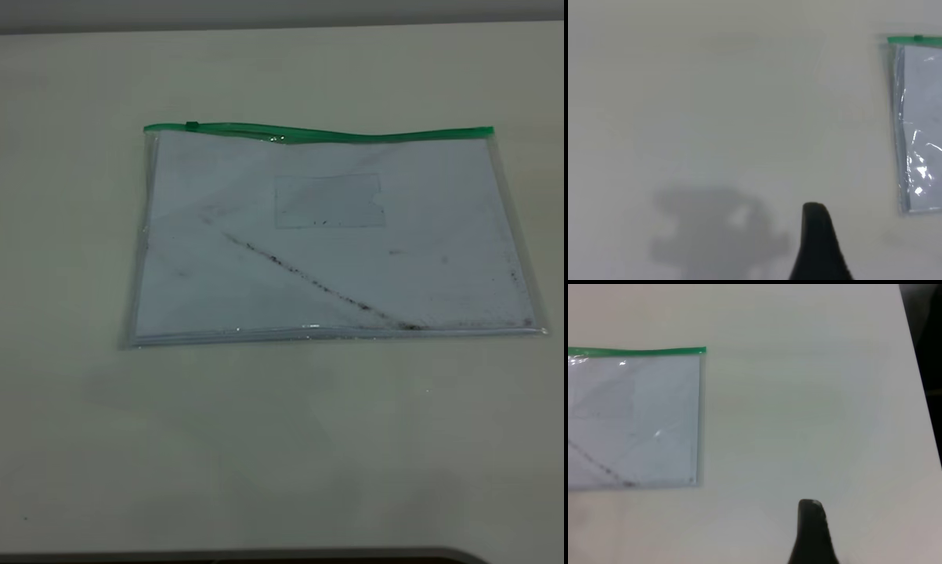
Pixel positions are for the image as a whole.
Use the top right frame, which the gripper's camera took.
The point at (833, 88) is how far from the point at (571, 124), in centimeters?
approx 34.1 centimeters

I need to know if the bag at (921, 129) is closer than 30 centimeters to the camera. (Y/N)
N

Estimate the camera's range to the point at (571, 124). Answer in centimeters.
Estimated at 44.9 centimeters.

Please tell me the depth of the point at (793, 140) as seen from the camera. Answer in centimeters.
I'd estimate 46.9 centimeters.

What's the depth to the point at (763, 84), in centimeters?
The depth is 48.1 centimeters.

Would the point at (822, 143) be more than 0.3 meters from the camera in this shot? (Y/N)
Y

